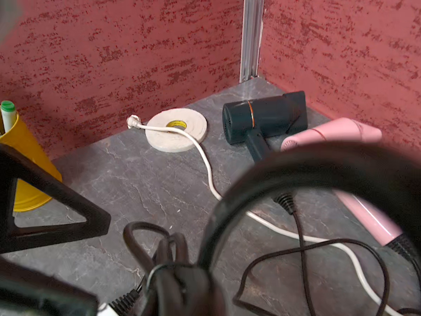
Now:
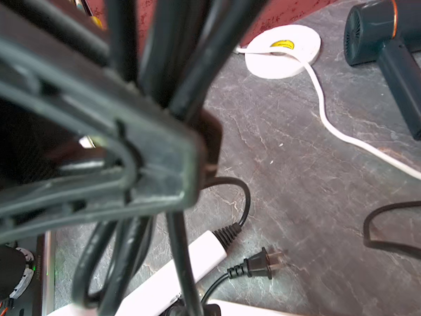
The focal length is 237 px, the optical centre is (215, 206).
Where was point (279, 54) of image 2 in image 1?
[174, 132]
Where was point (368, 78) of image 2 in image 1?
[242, 154]
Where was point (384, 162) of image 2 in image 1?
[256, 221]
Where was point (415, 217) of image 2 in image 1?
[279, 264]
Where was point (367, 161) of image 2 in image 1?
[245, 222]
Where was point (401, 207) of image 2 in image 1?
[270, 257]
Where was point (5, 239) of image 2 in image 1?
moved
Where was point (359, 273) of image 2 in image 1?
out of view
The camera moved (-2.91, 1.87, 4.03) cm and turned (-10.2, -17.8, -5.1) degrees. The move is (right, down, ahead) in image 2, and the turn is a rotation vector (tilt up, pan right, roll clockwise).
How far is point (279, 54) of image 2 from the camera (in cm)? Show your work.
In image 1: (174, 132)
Lens distortion: small, but non-square pixels can throw off triangulation
Estimated depth ~ 39.2 cm
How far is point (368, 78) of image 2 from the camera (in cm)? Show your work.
In image 1: (242, 154)
Lens distortion: small, but non-square pixels can throw off triangulation
Estimated depth ~ 33.7 cm
